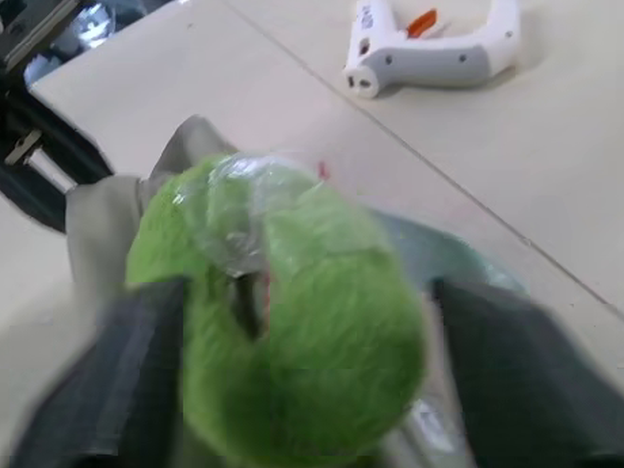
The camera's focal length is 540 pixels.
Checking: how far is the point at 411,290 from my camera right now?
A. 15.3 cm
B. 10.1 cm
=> B
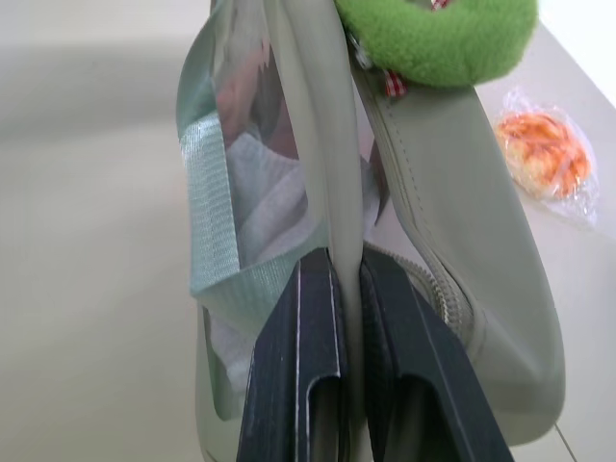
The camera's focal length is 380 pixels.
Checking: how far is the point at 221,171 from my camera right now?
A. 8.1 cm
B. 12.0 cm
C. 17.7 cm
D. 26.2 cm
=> C
